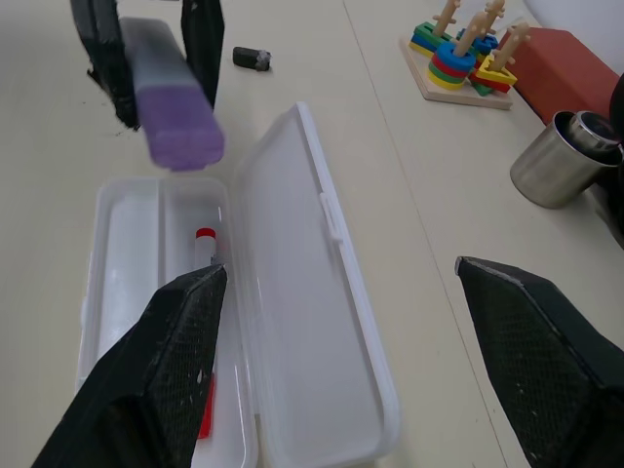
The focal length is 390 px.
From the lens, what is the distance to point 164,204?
281 mm

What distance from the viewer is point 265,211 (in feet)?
0.794

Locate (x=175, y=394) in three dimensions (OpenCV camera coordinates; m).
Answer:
(-0.023, 0.028, 0.066)

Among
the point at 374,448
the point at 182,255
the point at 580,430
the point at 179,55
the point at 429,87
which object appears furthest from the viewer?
the point at 429,87

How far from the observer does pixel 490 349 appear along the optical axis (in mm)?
86

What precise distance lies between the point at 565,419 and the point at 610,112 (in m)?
0.467

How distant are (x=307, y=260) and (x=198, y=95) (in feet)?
0.312

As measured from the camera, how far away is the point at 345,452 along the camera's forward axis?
6.11 inches

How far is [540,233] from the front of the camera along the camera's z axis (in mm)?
388

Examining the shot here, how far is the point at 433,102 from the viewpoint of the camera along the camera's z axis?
0.467 meters

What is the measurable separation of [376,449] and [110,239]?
20.9cm

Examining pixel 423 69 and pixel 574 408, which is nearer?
pixel 574 408

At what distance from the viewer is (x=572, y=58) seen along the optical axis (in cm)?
52.5

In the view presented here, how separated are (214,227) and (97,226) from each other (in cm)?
7.8

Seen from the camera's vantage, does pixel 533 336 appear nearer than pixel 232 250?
Yes

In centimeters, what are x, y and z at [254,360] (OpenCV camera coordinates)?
(-3.3, 7.7, 23.5)

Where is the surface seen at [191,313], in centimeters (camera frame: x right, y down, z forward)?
(-2.3, 1.6, 7.6)

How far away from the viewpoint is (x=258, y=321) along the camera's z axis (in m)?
0.236

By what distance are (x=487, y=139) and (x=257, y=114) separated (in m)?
0.275

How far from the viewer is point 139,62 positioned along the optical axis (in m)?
0.180

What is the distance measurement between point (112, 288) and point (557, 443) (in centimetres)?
23.8

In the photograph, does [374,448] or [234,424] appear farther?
[234,424]

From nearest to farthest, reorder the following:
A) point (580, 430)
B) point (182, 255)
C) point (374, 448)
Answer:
point (580, 430), point (374, 448), point (182, 255)
